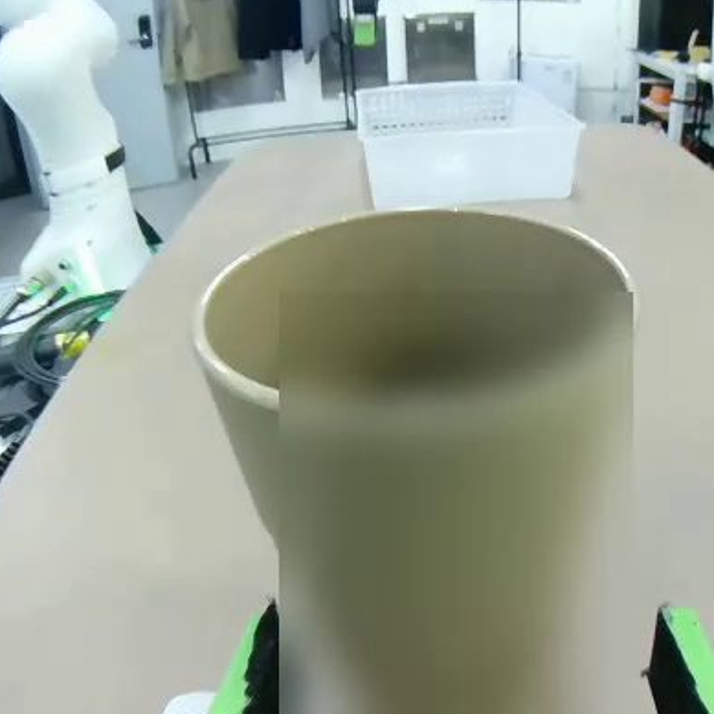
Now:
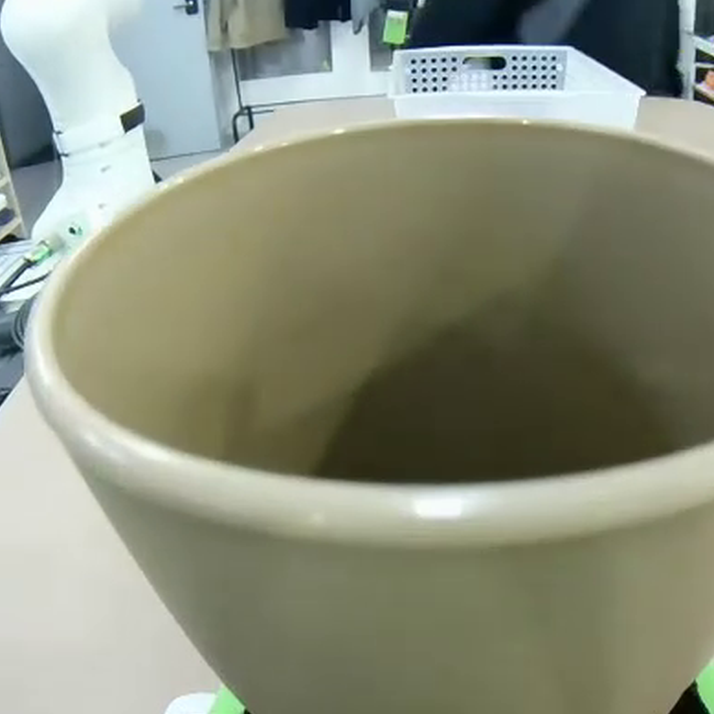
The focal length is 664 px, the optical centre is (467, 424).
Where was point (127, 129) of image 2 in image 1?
[111, 169]
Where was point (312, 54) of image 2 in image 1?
[265, 84]
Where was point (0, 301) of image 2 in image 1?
out of view
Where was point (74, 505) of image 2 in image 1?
[123, 495]
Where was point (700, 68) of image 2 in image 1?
[644, 84]
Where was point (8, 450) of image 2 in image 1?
[53, 456]
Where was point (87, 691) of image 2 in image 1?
[156, 634]
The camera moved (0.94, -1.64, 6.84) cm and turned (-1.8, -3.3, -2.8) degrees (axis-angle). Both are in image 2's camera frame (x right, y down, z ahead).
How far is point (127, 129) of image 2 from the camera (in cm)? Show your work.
Match in image 1: (111, 169)
Lens distortion: too large to triangulate
Estimated depth: about 64.9 cm
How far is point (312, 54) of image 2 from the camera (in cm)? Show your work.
Match in image 1: (265, 84)
Lens distortion: too large to triangulate
Estimated depth: about 344.4 cm
